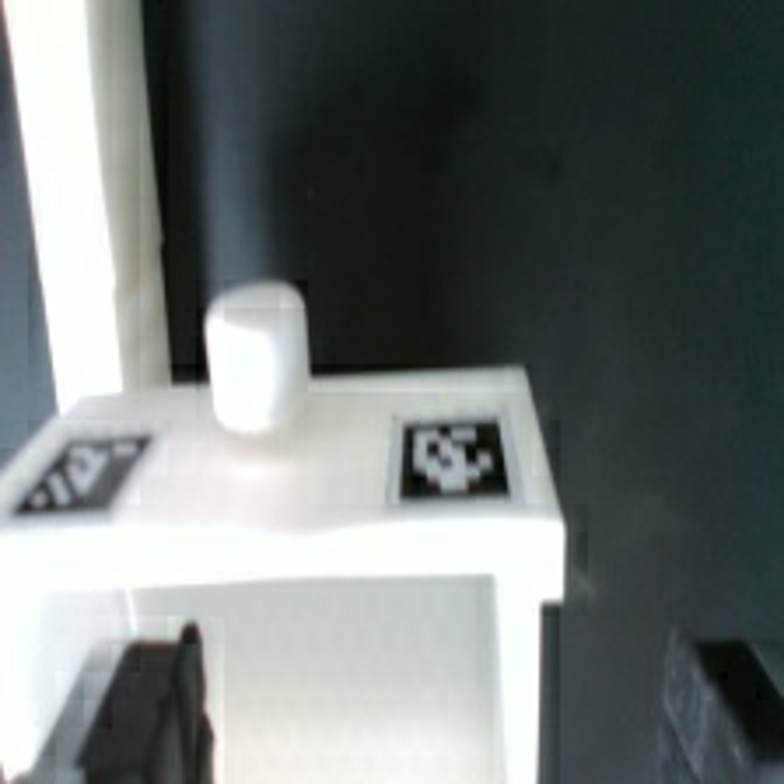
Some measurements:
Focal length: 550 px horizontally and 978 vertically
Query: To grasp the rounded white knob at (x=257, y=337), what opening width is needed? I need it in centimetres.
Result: About 1.8 cm.
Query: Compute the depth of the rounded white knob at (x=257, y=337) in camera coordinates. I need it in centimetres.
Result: About 10.0 cm.
